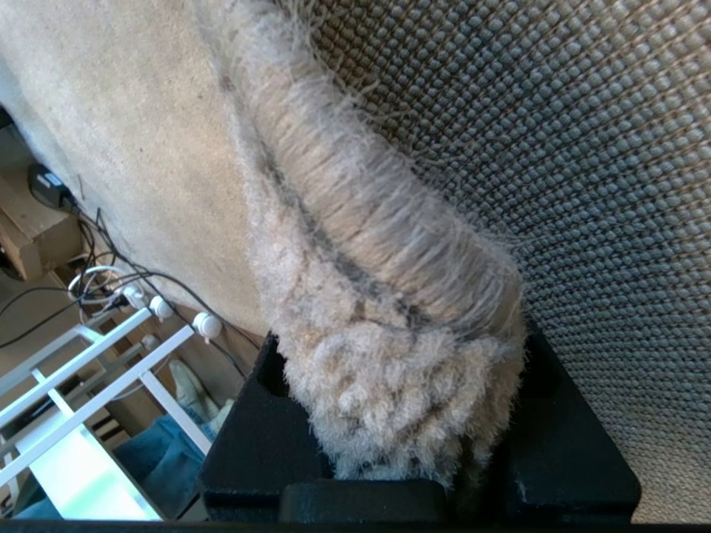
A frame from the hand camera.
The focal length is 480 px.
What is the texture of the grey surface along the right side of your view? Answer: A coarse, bumpy weave
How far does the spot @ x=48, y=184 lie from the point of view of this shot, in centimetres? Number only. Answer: 97.1
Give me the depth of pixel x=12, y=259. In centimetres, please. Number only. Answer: 116.8
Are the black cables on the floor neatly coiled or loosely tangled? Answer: They are loosely tangled.
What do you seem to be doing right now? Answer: I seem to be gripping the edge of a fluffy, cream-coloured piece of fabric.
